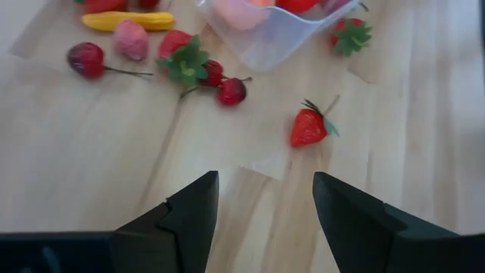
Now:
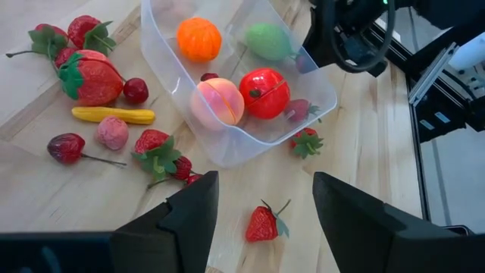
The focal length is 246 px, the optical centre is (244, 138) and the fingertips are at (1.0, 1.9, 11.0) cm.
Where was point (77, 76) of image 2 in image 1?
out of view
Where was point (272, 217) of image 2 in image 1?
[319, 116]
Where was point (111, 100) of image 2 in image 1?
[122, 2]
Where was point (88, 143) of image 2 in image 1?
[108, 54]
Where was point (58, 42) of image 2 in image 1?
out of view
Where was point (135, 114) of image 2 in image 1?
[151, 17]
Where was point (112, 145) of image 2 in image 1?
[134, 54]
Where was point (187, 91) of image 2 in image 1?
out of view
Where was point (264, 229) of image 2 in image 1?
[310, 131]
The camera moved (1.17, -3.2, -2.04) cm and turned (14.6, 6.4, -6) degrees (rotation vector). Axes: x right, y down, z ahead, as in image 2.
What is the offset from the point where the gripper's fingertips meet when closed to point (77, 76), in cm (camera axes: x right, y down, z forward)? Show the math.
Same point in image 1: out of view, so can't triangulate
Depth by eye ≈ 19.0 cm
Right of the camera ≈ -13.1 cm
Down from the camera ≈ -4.8 cm
From the fingertips = (right, down, depth) - fingertips = (-13.1, -4.8, 19.0) - (1.0, 1.9, 11.0) = (-14.1, -6.7, 8.0) cm
Is that point where the fingertips would close? no
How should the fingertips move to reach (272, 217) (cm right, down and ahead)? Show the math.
Same point in image 1: (319, 116)
Lens distortion: small
With the camera's turn undone = (319, 116) rotated by (-14.6, -6.4, 6) degrees = (289, 185)
Parallax in y = 185 - 217 = -32 px
Pixels from centre = 185 - 138 = 47 px
Depth = (focal length · move down - pixels from centre · move ahead) / parallax = (246 · (-3.2) - 47 · (-2.04)) / (-32) = (-787.2 - (-95.88)) / (-32) = -691.32 / (-32) = 21.6 cm
Right of the camera = (x - centre x) · depth / focal length = (272 - 244) · 21.6 / 246 = 2.5 cm
Down from the camera = (y - centre y) · depth / focal length = (217 - 138) · 21.6 / 246 = 6.9 cm
From the fingertips = (right, down, depth) - fingertips = (2.5, 6.9, 21.6) - (1.0, 1.9, 11.0) = (1.5, 5.0, 10.6) cm
Is that point where the fingertips would close? no
